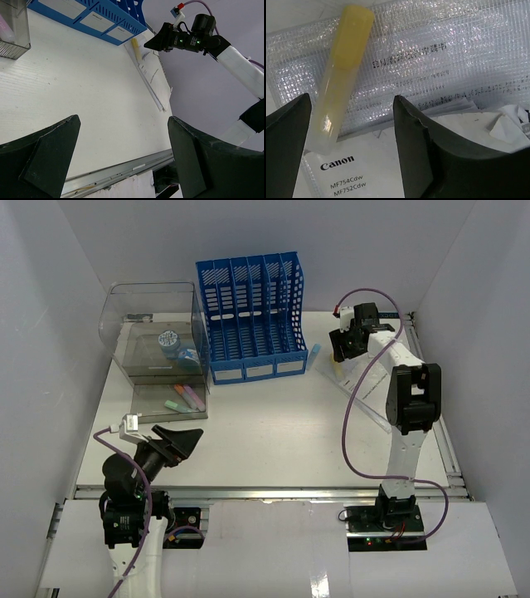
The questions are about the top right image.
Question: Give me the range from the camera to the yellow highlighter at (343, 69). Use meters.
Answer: 0.183 m from the camera.

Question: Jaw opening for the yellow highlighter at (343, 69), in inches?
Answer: Close to 0.9 in.

